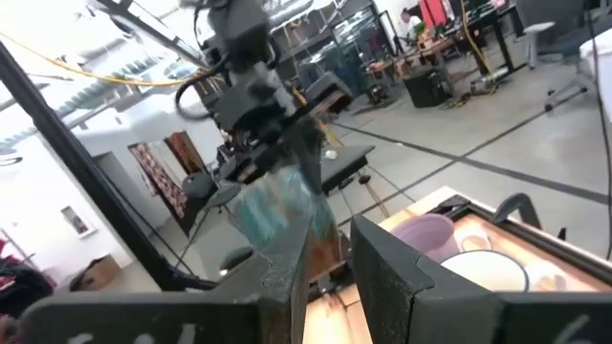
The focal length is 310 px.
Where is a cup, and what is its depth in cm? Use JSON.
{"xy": [485, 267], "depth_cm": 28.5}
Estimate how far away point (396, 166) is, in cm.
344.0
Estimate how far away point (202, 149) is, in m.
5.37
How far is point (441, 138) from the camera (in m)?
3.51
